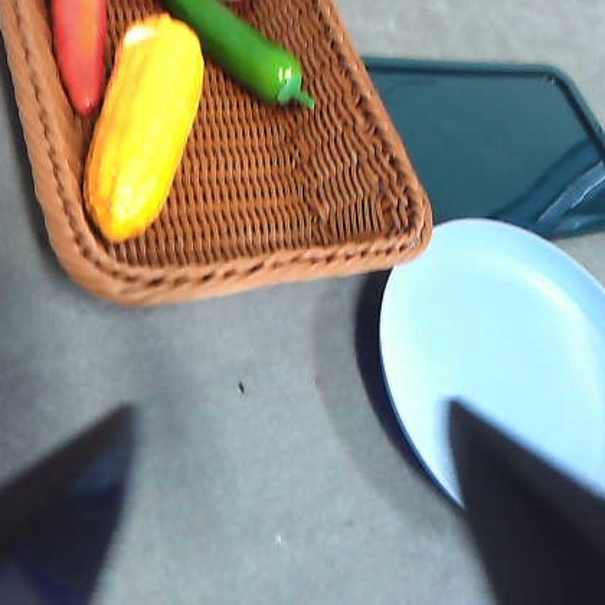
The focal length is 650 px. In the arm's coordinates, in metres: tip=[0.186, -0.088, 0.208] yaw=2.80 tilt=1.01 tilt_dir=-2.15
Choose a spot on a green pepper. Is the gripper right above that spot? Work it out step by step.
Green pepper: at (221, 28)
Where the gripper would land: (132, 586)
Error right in the image ≈ 0.002 m
Error up in the image ≈ 0.298 m
Image right, in the arm's axes = (cos(yaw), sin(yaw)) = (cos(2.80), sin(2.80)) = (-0.942, 0.335)
Image up, in the arm's axes = (-sin(yaw), cos(yaw)) = (-0.335, -0.942)
Move = error right × image right + error up × image up = 0.002 × (-0.942, 0.335) + 0.298 × (-0.335, -0.942) = (-0.102, -0.280) m
Target = tip + move = (0.186, -0.088) + (-0.102, -0.280) = (0.084, -0.368) m
Distance to move = √((-0.102)² + (-0.280)²) = 0.298 m
Lined up (within 0.02 m)? 0.298 ≥ 0.02, so no
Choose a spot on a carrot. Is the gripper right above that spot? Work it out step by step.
Carrot: at (78, 0)
Where the gripper would land: (132, 586)
Error right in the image ≈ -0.077 m
Error up in the image ≈ 0.269 m
Image right, in the arm's axes = (cos(yaw), sin(yaw)) = (cos(2.80), sin(2.80)) = (-0.942, 0.335)
Image up, in the arm's axes = (-sin(yaw), cos(yaw)) = (-0.335, -0.942)
Move = error right × image right + error up × image up = -0.077 × (-0.942, 0.335) + 0.269 × (-0.335, -0.942) = (-0.018, -0.279) m
Target = tip + move = (0.186, -0.088) + (-0.018, -0.279) = (0.168, -0.367) m
Distance to move = √((-0.018)² + (-0.279)²) = 0.280 m
Lined up (within 0.02 m)? 0.280 ≥ 0.02, so no
